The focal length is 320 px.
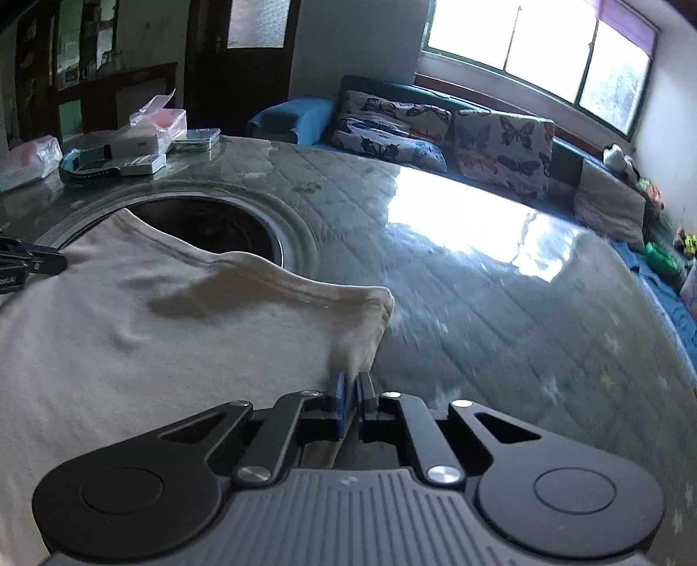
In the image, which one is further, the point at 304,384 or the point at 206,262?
the point at 206,262

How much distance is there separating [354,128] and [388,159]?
0.26 metres

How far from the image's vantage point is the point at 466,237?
12.92 inches

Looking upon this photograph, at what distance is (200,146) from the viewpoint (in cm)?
41.4

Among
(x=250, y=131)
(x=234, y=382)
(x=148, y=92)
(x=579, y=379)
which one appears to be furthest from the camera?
(x=148, y=92)

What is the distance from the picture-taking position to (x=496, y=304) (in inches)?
9.96

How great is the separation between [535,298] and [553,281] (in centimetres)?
5.9

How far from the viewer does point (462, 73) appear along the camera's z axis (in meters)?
1.89

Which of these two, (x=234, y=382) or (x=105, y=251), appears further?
(x=105, y=251)

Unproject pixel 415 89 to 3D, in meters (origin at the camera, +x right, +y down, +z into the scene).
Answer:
(0.384, -1.235, 1.551)

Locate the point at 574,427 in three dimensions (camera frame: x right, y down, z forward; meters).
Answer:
(0.154, 0.086, 0.169)

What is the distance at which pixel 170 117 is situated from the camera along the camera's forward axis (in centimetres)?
38.8

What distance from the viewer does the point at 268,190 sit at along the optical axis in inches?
13.32

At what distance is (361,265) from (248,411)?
0.622 ft

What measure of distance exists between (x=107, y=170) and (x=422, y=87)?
6.347 ft

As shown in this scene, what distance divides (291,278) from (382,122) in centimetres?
163.6

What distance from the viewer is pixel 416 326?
220mm

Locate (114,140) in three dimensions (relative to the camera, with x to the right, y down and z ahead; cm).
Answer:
(-34.4, -23.7, 33.5)

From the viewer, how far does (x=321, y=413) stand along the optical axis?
9.5 centimetres

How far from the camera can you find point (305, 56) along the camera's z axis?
62.23 inches

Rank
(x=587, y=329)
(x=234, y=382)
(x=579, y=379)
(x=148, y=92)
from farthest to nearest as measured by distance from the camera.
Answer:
(x=148, y=92) > (x=587, y=329) > (x=579, y=379) > (x=234, y=382)

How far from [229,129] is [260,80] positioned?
449mm

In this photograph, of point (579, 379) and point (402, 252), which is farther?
point (402, 252)
